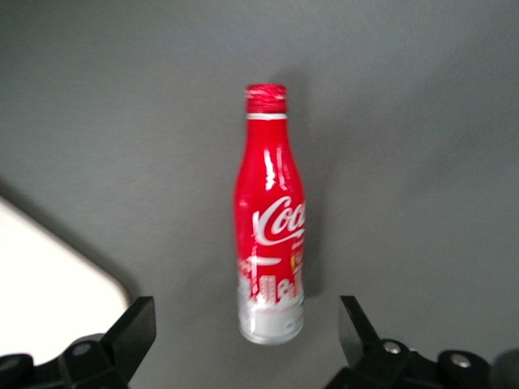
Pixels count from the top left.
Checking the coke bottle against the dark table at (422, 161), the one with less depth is the coke bottle.
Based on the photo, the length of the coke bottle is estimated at 0.169 m.
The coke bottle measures 0.046 m across.
